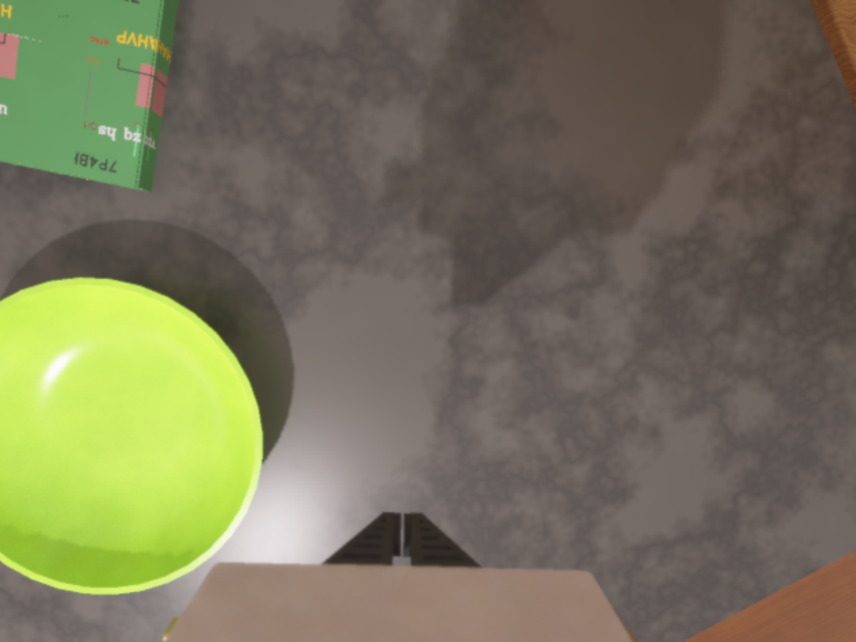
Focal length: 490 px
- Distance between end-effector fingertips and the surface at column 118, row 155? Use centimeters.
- 19.9 centimeters
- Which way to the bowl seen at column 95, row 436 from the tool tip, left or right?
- Left
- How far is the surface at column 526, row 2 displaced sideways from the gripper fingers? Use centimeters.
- 5.8 centimeters to the right
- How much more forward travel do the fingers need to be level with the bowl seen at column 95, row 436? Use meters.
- 0.077 meters
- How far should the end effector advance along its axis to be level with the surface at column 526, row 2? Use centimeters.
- 9.4 centimeters
